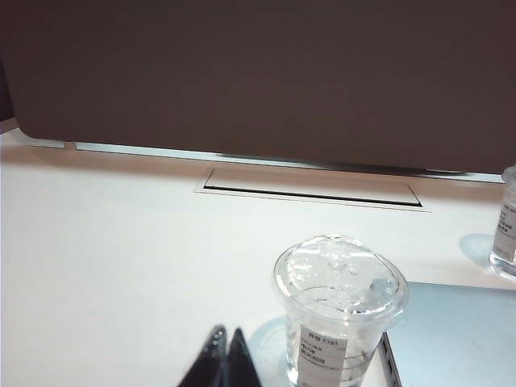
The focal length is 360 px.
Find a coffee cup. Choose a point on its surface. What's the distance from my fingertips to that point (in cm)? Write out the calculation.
Where the fingertips would meet: pixel (229, 341), depth ≈ 9.5 cm
Coffee cup: pixel (339, 314), depth ≈ 22.6 cm
Forward = object depth - fingertip depth = 22.6 - 9.5 = 13.1 cm
Right of the fingertips ≈ 5.5 cm
Down from the fingertips ≈ 3.6 cm
Total distance = sqrt(forward^2 + right^2 + down^2) = sqrt(13.1^2 + 5.5^2 + 3.6^2) = 14.7 cm
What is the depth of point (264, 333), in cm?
35.5
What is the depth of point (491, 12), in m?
0.579
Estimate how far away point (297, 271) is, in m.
0.257
